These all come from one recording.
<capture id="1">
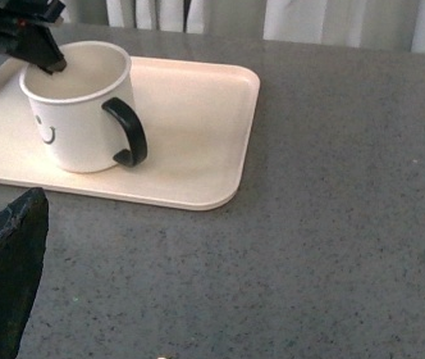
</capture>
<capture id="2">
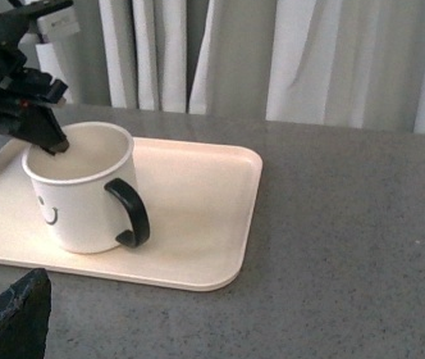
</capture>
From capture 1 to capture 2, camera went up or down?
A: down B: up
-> B
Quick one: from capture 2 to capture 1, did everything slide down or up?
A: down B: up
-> B
